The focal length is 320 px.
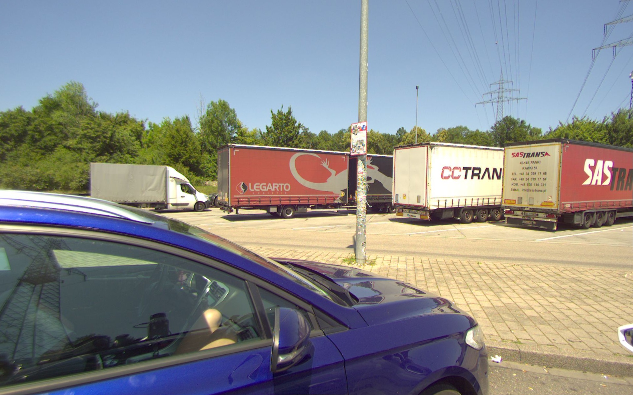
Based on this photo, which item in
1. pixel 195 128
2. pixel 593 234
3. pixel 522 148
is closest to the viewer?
pixel 593 234

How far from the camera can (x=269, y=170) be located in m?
18.4

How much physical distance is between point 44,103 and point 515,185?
54.2 metres

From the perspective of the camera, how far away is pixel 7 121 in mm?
37451

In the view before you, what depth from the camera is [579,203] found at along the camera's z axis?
610 inches

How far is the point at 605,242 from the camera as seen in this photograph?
11.2m

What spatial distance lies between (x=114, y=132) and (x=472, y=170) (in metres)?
40.6

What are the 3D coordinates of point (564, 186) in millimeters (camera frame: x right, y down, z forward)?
(11133, -572, 14685)

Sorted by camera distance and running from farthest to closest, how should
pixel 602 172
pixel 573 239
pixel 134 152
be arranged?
pixel 134 152 > pixel 602 172 > pixel 573 239

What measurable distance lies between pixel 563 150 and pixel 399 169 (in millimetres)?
7208

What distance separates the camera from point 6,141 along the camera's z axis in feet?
124

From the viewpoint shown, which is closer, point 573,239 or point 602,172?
point 573,239

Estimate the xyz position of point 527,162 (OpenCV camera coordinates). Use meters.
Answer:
(9.80, -1.70, 15.22)

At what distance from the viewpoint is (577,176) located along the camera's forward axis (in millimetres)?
15217

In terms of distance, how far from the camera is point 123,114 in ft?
145

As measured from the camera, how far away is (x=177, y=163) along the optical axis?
3273cm

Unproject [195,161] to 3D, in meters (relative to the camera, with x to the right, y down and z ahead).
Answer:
(-14.40, -4.30, 37.95)

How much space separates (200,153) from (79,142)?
12.8 metres

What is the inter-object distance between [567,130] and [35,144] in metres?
62.1

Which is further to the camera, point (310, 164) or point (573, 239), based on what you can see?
point (310, 164)

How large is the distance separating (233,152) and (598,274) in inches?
605

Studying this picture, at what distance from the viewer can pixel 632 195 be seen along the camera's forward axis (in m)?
18.7

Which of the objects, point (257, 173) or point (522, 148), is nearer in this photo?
point (522, 148)
